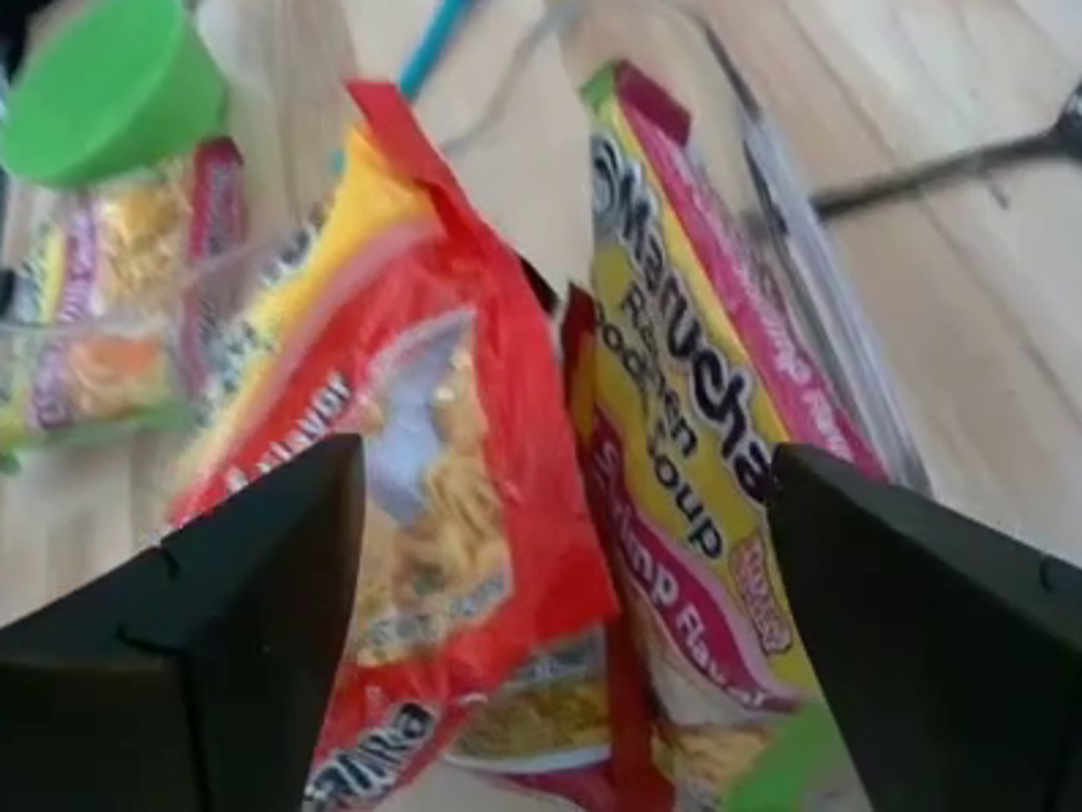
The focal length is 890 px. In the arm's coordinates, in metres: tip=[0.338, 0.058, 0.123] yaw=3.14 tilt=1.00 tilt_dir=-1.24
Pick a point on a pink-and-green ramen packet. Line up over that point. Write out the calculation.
Pink-and-green ramen packet: at (690, 486)
Spot straight below the gripper: (707, 597)
Gap right in the picture: about 0.000 m
Gap up in the picture: about 0.020 m
Picture right, in the arm's axes = (cos(yaw), sin(yaw)) = (cos(3.14), sin(3.14)) = (-1.000, 0.002)
Picture up, in the arm's axes = (-sin(yaw), cos(yaw)) = (-0.002, -1.000)
Move = gap right * picture right + gap up * picture up = 0.000 * (-1.000, 0.002) + 0.020 * (-0.002, -1.000) = (0.000, -0.020) m
Target = tip + move = (0.338, 0.058) + (0.000, -0.020) = (0.338, 0.038) m
Distance to move = sqrt(0.000^2 + (-0.020)^2) = 0.02000 m
Lined up already (within 0.02 m)? 0.02000 >= 0.02, so no
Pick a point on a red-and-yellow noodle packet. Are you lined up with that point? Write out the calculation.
Red-and-yellow noodle packet: at (431, 459)
Spot straight below the gripper: (707, 597)
Gap right in the picture: about -0.028 m
Gap up in the picture: about 0.013 m
Picture right, in the arm's axes = (cos(yaw), sin(yaw)) = (cos(3.14), sin(3.14)) = (-1.000, 0.002)
Picture up, in the arm's axes = (-sin(yaw), cos(yaw)) = (-0.002, -1.000)
Move = gap right * picture right + gap up * picture up = -0.028 * (-1.000, 0.002) + 0.013 * (-0.002, -1.000) = (0.028, -0.013) m
Target = tip + move = (0.338, 0.058) + (0.028, -0.013) = (0.366, 0.045) m
Distance to move = sqrt(0.028^2 + (-0.013)^2) = 0.031 m
Lined up (within 0.02 m)? 0.031 >= 0.02, so no
